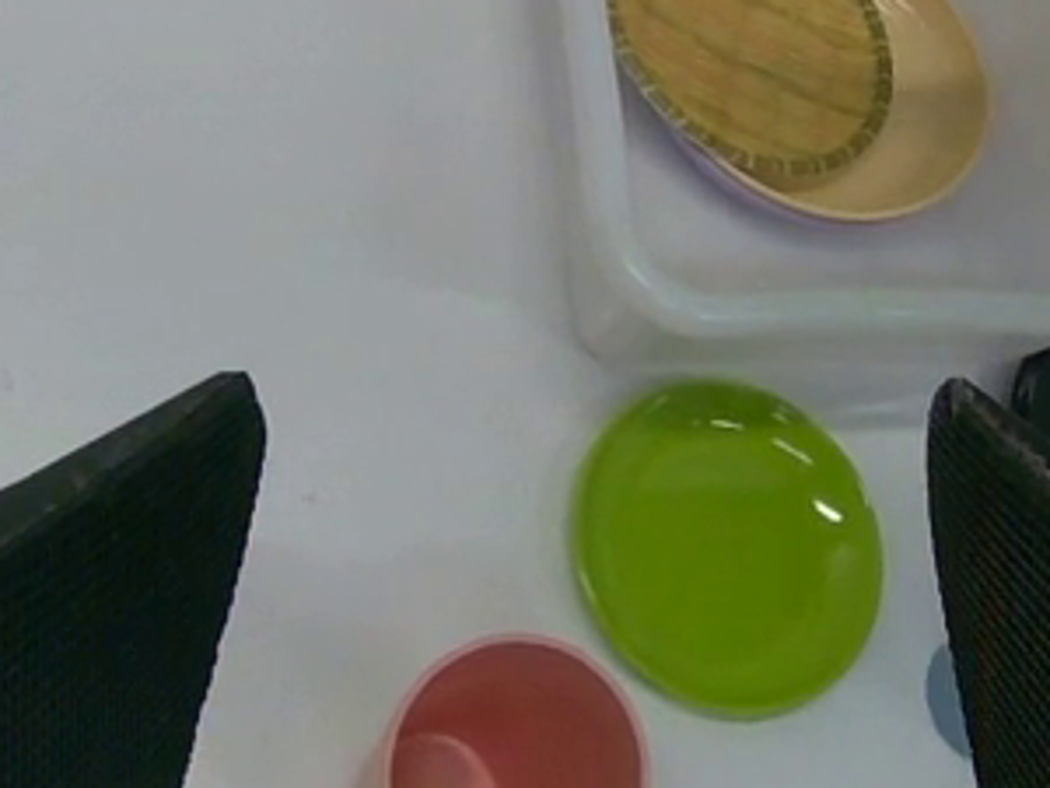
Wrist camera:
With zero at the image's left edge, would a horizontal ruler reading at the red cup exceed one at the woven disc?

no

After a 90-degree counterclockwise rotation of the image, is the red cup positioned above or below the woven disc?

below

